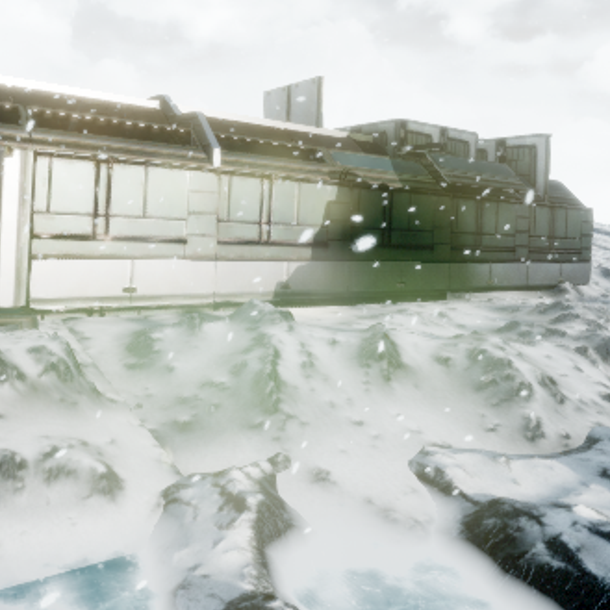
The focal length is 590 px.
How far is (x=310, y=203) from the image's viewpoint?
13178 millimetres

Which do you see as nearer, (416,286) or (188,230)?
(188,230)

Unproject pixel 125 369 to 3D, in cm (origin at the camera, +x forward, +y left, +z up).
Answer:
(853, 261, -89)

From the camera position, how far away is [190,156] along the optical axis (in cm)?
1168

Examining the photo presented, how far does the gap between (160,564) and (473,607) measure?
8.31 feet

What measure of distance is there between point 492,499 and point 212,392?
3.44 metres

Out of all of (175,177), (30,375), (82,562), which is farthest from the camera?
(175,177)

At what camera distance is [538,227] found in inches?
738

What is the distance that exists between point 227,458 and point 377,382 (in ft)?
9.34

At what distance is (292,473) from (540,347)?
6093 millimetres

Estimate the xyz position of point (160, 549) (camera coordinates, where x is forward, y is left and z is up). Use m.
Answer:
(5.27, 1.25, -2.03)

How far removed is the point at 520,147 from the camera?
65.3 ft

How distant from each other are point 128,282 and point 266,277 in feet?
10.2

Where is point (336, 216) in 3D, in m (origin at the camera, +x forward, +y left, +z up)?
(13.69, -0.69, 2.12)

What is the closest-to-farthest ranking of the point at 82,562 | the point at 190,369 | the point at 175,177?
the point at 82,562 → the point at 190,369 → the point at 175,177

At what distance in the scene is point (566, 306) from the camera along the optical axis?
47.9 feet

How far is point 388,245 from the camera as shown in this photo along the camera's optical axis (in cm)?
1486

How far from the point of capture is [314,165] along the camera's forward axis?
1386 cm

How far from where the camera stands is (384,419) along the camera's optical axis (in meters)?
8.08

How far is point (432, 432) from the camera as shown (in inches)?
317

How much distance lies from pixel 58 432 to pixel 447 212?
12.3 meters

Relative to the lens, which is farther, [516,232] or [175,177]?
[516,232]

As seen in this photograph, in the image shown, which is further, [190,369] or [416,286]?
[416,286]
